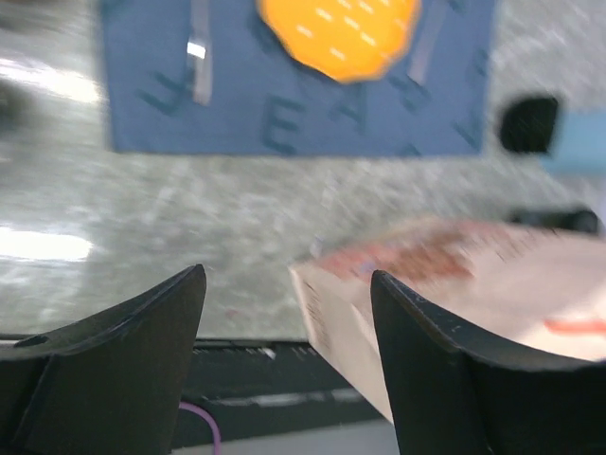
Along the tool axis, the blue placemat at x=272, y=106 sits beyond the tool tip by 11 inches.
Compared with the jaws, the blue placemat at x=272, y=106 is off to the left.
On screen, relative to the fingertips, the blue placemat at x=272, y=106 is higher.
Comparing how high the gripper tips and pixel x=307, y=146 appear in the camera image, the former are lower.
